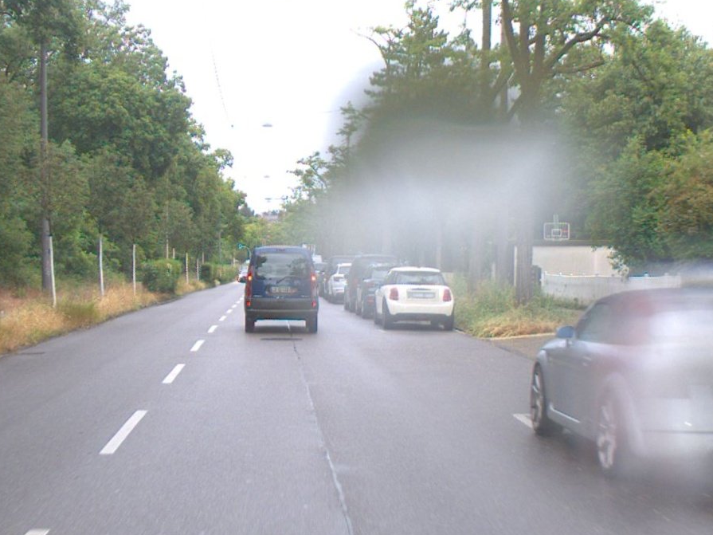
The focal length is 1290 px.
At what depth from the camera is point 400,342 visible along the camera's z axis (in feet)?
83.9

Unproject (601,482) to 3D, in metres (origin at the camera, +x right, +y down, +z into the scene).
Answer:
(1.72, 1.43, 9.09)

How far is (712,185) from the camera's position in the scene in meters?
27.7

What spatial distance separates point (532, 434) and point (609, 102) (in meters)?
48.3

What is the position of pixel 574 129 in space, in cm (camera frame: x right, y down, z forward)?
(1020, -614, 6048)

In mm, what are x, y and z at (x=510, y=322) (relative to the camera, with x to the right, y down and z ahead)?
(3294, 1117, 27735)

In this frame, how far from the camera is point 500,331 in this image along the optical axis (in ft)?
91.1

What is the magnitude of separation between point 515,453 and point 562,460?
0.43 m

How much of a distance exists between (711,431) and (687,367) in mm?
468

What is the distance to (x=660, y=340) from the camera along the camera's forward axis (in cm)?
973

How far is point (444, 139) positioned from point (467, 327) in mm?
14278

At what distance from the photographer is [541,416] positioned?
11.8m

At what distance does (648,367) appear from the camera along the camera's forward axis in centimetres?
914

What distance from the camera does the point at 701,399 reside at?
8.85 meters

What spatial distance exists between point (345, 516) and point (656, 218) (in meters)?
26.1

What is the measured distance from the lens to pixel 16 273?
5642 cm

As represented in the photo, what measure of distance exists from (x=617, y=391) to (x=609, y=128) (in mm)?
49947

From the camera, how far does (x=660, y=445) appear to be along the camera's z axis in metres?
9.01
